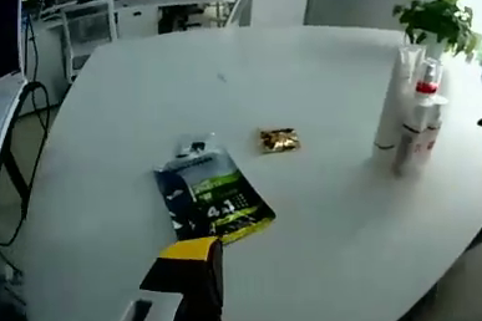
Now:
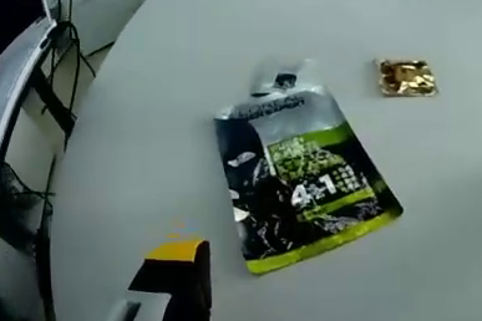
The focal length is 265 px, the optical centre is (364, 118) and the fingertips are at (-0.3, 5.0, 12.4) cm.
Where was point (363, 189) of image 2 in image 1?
[250, 207]
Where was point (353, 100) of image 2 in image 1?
[242, 156]
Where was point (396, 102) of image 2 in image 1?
[271, 156]
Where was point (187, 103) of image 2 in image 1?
[129, 162]
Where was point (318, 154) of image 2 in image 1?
[222, 188]
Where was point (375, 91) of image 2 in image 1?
[257, 150]
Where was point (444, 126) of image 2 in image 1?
[303, 167]
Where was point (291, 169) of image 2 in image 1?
[206, 198]
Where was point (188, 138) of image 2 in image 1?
[136, 184]
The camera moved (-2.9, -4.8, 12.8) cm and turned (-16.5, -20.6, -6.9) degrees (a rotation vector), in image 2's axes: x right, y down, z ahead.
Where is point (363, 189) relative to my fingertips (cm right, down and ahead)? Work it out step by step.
Same point in image 1: (250, 207)
Lens distortion: too large to triangulate
Depth ≈ 19.3 cm
Right of the camera ≈ -0.1 cm
Down from the camera ≈ 5.4 cm
Offset = (right, down, depth) - fingertips = (-0.1, 5.4, 19.3) - (-0.3, 5.0, 12.4) = (0.2, 0.4, 6.9) cm
Is that point where the fingertips would close? no
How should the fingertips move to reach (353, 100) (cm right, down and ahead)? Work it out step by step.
Same point in image 1: (242, 156)
Lens distortion: too large to triangulate
Depth ≈ 25.9 cm
Right of the camera = (x - centre x) * depth / focal length = (353 - 364) * 25.9 / 265 = -1.1 cm
Down from the camera = (y - centre y) * depth / focal length = (100 - 118) * 25.9 / 265 = -1.8 cm
Offset = (right, down, depth) - fingertips = (-1.1, -1.8, 25.9) - (-0.3, 5.0, 12.4) = (-0.8, -6.8, 13.5) cm
Is that point where the fingertips would close? no
